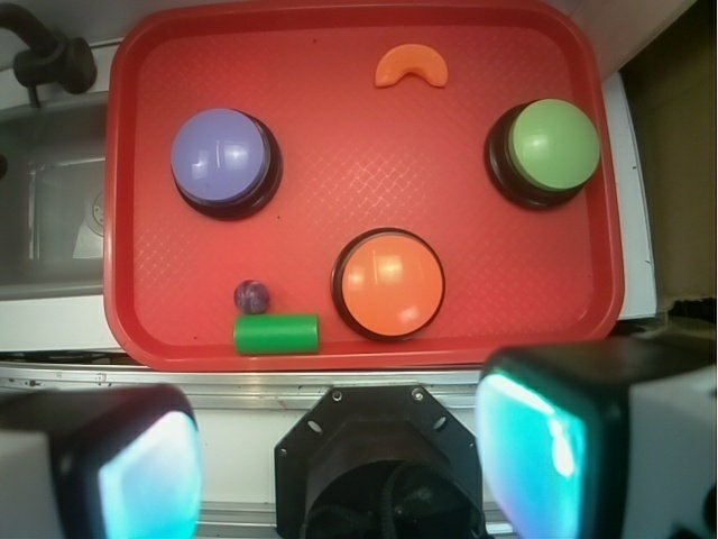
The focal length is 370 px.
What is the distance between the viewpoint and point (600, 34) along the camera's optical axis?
28.4cm

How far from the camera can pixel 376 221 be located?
298 mm

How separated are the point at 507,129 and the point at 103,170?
0.335m

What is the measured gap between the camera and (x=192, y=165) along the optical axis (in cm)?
27.1

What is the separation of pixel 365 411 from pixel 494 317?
12.7cm

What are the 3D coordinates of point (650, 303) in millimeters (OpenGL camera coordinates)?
(267, -25, -300)

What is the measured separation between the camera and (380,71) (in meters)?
0.303

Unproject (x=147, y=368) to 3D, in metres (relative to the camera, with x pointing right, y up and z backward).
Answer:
(-0.154, -0.075, -0.288)

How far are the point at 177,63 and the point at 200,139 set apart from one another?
9.9 cm

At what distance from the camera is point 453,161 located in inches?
11.91

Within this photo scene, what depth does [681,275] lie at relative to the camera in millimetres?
285

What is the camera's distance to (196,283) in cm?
29.5

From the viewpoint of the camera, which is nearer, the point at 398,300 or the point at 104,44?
the point at 398,300

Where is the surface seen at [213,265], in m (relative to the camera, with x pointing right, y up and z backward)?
(-0.102, 0.007, -0.295)

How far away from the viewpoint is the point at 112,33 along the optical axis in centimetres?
31.1

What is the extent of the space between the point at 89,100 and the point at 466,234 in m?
0.347

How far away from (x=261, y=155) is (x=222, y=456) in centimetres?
23.2

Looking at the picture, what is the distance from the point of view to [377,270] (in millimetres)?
264

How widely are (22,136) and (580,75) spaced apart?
501 mm
